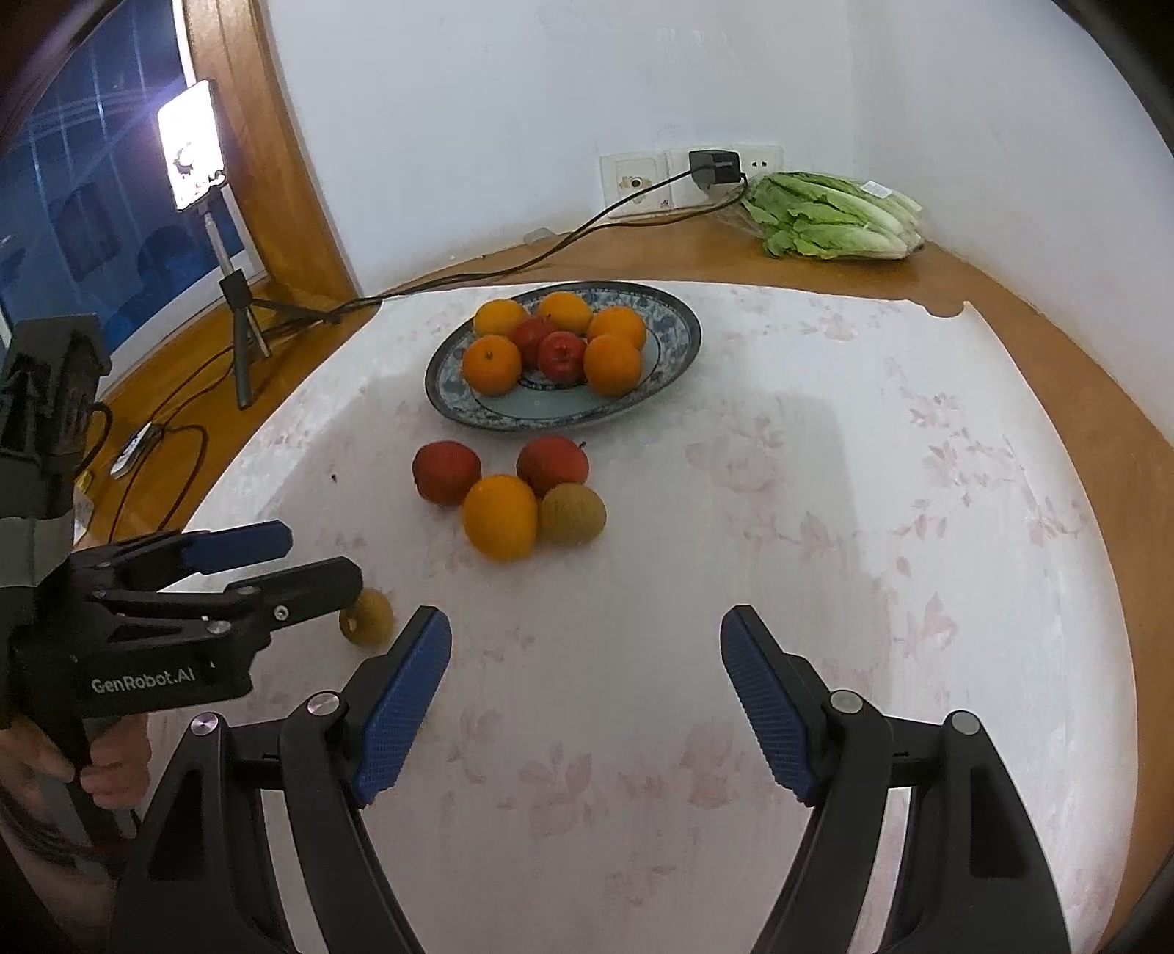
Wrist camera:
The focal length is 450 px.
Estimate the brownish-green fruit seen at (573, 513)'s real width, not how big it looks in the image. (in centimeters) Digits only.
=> 2.7
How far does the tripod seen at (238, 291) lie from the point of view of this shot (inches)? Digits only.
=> 13.6
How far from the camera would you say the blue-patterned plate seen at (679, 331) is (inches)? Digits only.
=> 10.6
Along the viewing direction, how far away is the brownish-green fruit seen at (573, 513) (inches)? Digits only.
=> 7.0
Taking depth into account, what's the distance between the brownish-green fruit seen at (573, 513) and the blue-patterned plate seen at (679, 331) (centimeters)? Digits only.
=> 15.7
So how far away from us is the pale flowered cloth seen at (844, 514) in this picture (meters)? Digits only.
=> 0.179
